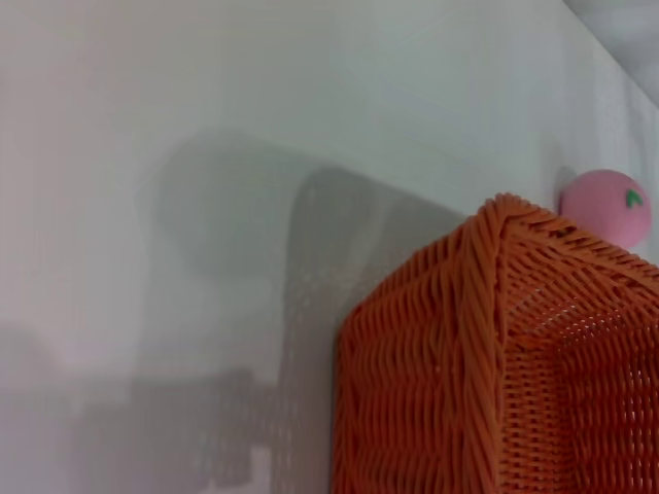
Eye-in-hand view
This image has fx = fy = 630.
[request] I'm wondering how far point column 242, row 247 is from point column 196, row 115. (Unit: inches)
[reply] 2.0in
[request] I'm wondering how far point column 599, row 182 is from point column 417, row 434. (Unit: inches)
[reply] 12.5in
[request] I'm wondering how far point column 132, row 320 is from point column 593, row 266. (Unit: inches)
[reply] 8.5in
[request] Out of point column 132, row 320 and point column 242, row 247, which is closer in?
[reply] Point column 132, row 320
